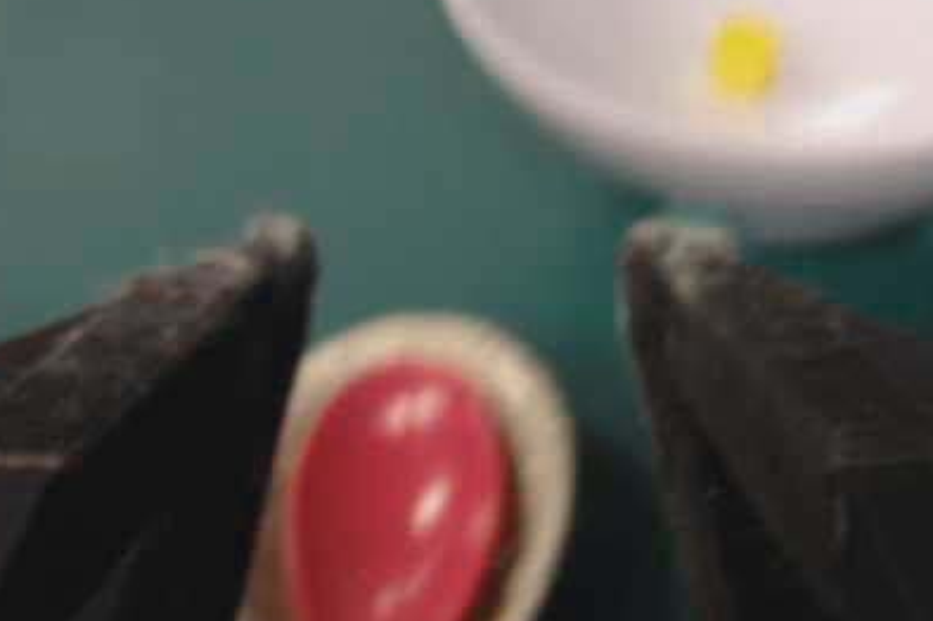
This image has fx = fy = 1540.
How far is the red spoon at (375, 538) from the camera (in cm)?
27.1
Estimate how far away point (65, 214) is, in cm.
37.9
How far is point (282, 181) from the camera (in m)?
0.37
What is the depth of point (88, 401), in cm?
10.1
